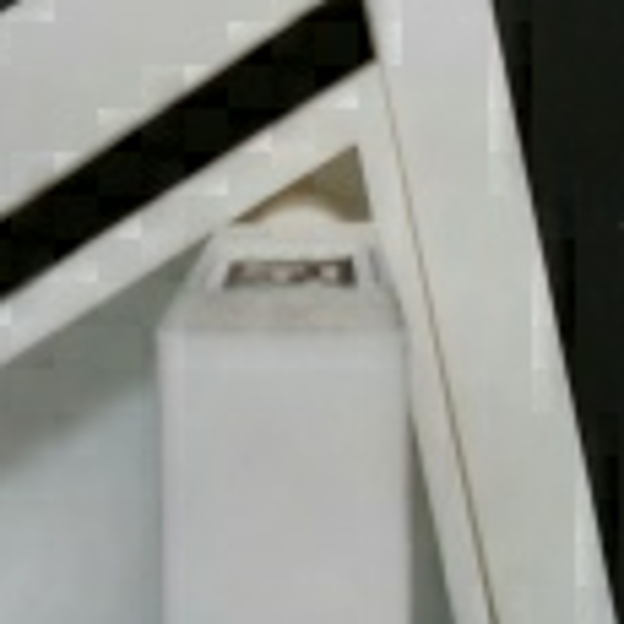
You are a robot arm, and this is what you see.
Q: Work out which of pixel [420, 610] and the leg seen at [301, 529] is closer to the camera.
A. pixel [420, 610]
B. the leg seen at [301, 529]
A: B
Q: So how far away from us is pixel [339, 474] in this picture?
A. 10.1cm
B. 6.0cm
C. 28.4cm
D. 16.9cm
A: A
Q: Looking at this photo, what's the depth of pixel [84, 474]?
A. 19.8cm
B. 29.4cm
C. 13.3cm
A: A
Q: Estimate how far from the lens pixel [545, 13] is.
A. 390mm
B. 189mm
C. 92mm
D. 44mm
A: B
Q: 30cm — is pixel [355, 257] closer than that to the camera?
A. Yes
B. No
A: A
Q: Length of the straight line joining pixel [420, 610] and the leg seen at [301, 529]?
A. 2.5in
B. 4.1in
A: B
